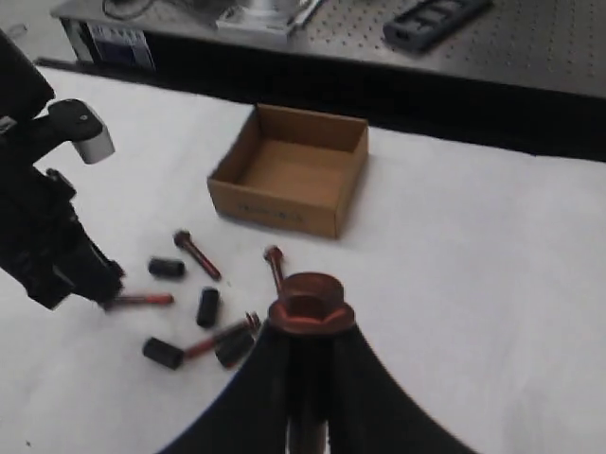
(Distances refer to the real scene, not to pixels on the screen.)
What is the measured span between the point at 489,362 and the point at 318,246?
19.7 centimetres

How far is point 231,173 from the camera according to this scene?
0.548 metres

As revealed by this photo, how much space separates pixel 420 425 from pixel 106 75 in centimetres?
82.7

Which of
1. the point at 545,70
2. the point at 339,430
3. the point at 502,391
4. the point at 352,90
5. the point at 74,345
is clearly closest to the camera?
the point at 339,430

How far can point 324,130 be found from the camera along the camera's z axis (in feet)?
1.917

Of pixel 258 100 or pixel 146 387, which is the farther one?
pixel 258 100

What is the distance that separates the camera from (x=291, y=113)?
1.922 feet

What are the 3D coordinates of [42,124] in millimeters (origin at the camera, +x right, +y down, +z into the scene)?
(-181, -56, 319)

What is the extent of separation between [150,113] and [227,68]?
14.3 centimetres

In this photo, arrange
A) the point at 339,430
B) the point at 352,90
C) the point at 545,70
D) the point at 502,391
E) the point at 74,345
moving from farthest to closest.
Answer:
the point at 352,90
the point at 545,70
the point at 74,345
the point at 502,391
the point at 339,430

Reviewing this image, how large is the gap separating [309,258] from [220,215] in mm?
124

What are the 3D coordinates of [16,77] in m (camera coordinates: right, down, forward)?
(-0.178, -0.079, 0.286)

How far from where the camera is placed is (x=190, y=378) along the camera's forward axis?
41.4 centimetres

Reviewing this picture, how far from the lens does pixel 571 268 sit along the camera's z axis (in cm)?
45.9

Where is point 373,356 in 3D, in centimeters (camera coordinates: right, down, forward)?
(1.2, 2.8, 8.7)

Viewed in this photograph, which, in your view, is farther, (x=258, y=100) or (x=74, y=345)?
(x=258, y=100)

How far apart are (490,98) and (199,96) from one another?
415mm

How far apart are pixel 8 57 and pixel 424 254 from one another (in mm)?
389

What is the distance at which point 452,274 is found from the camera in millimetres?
464

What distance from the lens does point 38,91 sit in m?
0.300

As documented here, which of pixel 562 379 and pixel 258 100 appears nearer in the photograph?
pixel 562 379

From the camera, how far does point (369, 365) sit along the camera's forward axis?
85 millimetres

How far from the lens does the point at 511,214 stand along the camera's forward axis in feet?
1.672
